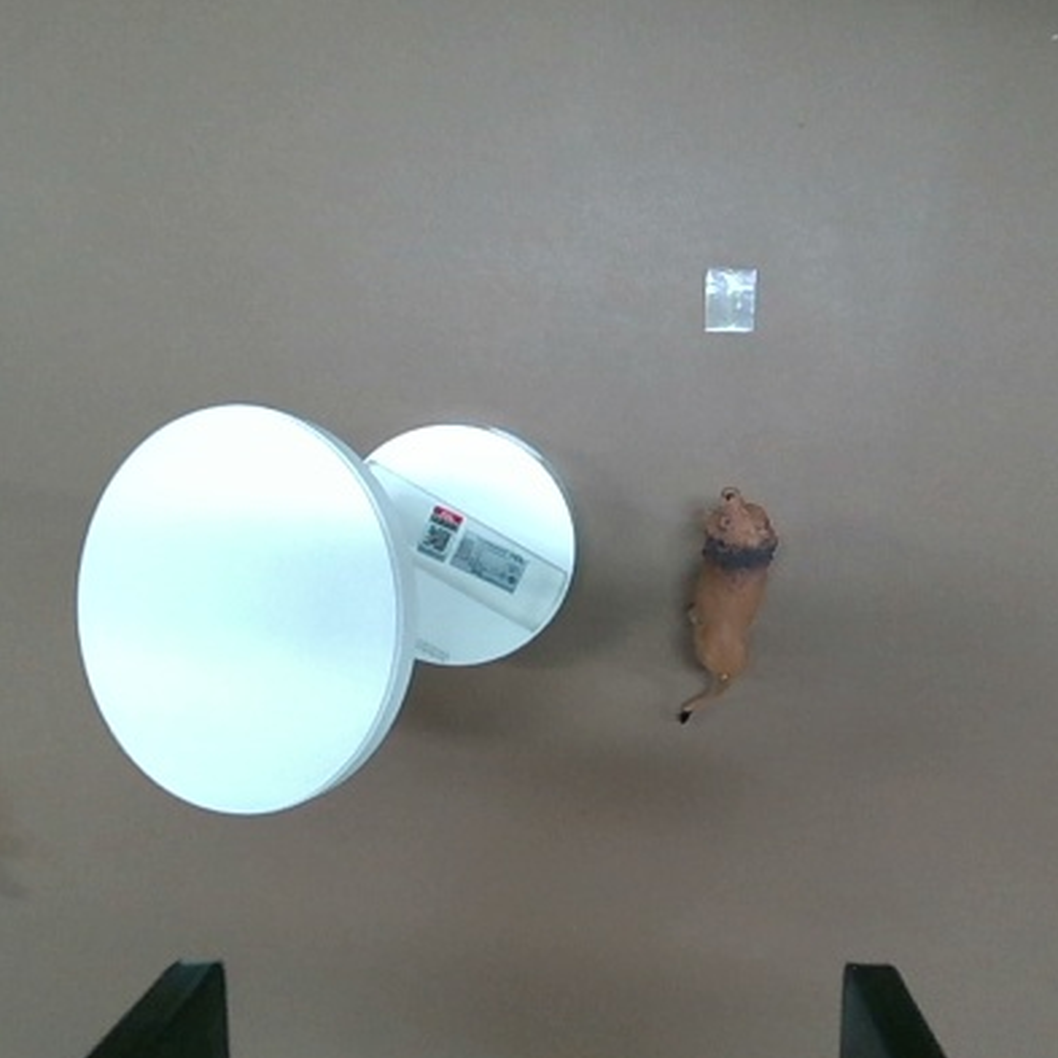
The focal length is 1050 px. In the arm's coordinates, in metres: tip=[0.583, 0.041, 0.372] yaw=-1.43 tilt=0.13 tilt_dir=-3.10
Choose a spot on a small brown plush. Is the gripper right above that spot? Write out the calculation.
Small brown plush: at (741, 542)
Spot straight below the gripper: (592, 556)
Offset right in the picture ≈ 0.067 m
Offset up in the picture ≈ 0.018 m
Picture right, in the arm's axes = (cos(yaw), sin(yaw)) = (cos(-1.43), sin(-1.43)) = (0.140, -0.990)
Picture up, in the arm's axes = (-sin(yaw), cos(yaw)) = (0.990, 0.140)
Move = offset right × picture right + offset up × picture up = 0.067 × (0.140, -0.990) + 0.018 × (0.990, 0.140) = (0.027, -0.064) m
Target = tip + move = (0.583, 0.041) + (0.027, -0.064) = (0.610, -0.023) m
Length of the move = √(0.027² + (-0.064)²) = 0.069 m
Lined up (within 0.02 m)? 0.069 ≥ 0.02, so no
